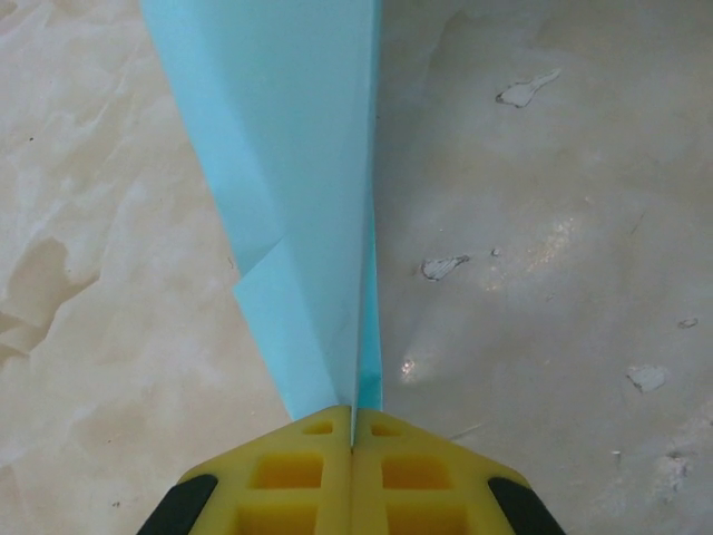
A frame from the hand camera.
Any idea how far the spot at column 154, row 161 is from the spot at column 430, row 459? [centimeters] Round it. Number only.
12

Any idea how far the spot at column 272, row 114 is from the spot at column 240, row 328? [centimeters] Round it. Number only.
6

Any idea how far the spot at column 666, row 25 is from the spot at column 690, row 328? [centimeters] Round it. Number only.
8

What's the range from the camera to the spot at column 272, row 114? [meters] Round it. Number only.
0.13

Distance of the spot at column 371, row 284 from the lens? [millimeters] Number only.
119

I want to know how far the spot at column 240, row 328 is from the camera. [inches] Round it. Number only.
5

